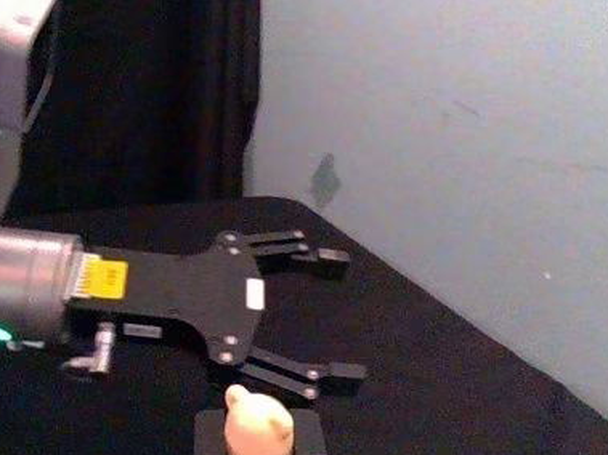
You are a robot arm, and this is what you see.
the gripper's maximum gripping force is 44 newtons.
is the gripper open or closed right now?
the gripper is open, with its two fingers spread apart.
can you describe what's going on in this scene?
a robot arm with a black two-finger gripper reaches in from the left over a surface covered in black cloth. a small pale peach toy-like object with rounded bumps sits on something dark at the bottom. behind it are a black curtain and a plain greyish wall with a dark mark on it.
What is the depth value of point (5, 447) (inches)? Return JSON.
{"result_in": 15.1}
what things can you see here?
robot arm, black gripper, pale toy-like object, black cloth, dark curtain, grey wall
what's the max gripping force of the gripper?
44 newtons
